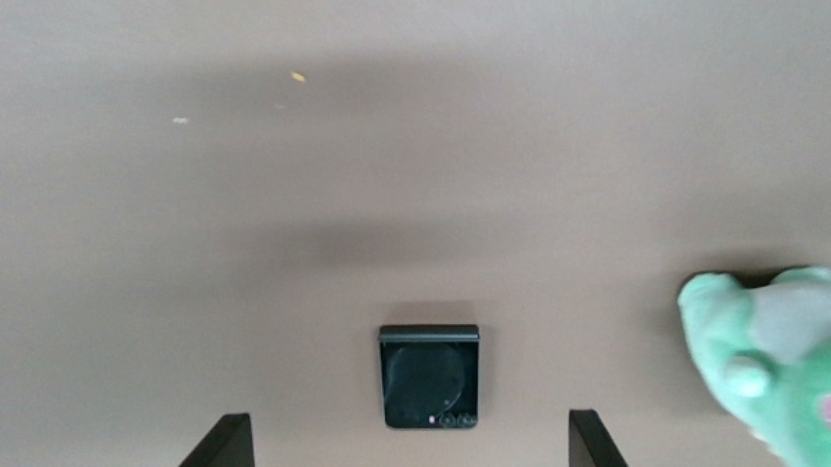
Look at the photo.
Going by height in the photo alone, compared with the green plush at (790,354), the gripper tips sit lower.
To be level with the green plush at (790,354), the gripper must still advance 10.5 cm.
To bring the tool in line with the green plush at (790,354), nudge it right.
